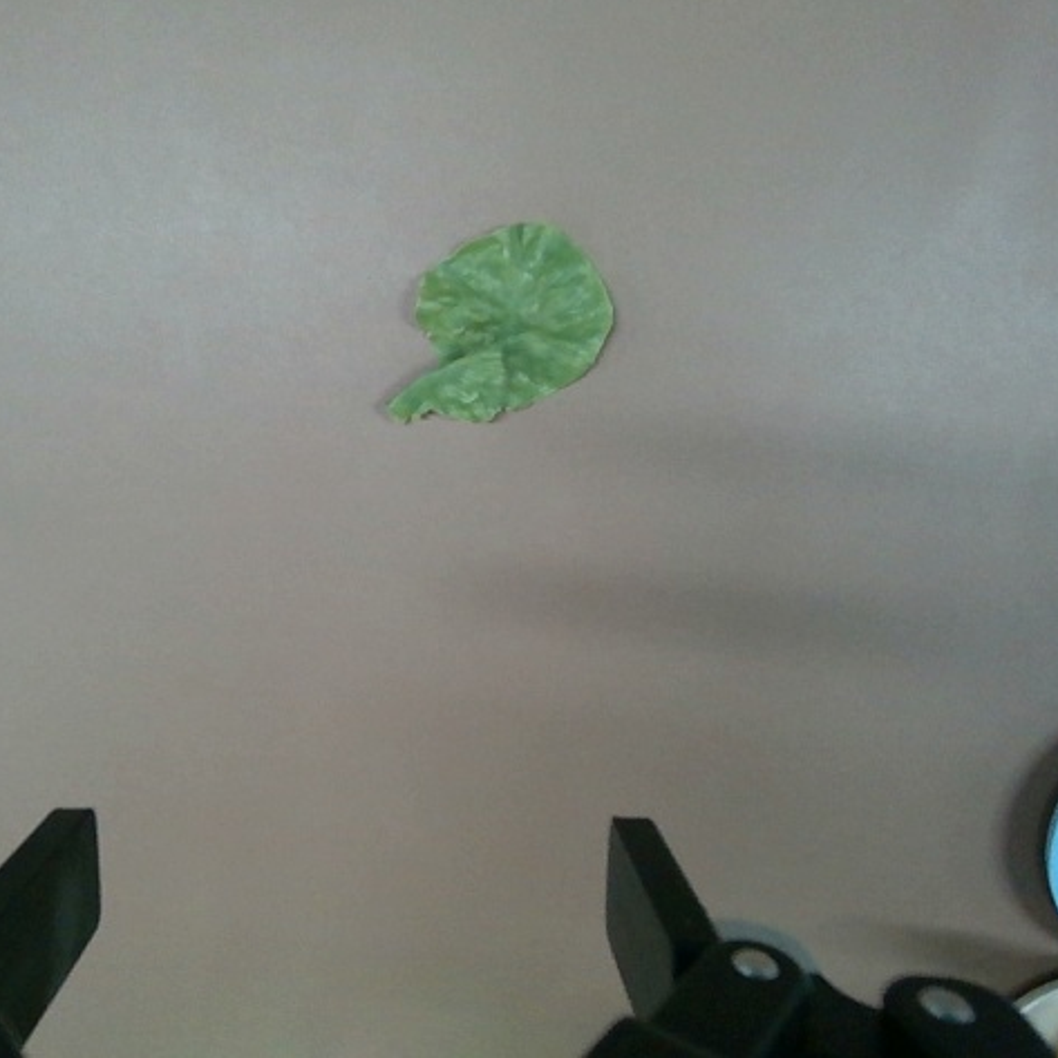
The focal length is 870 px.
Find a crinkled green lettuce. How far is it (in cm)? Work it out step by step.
Pixel: (515, 309)
Opposite edges: (450, 256), (525, 406)
Span in pixels = sqrt((525 - 450)^2 + (406 - 256)^2) = 168 px
Actual span ≈ 10.1 cm
Depth = focal length * actual span / span in pixels = 870 * 10.1 / 168 = 52.3 cm
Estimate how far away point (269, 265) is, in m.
0.533
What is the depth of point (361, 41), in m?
0.502
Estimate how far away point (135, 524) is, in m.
0.575
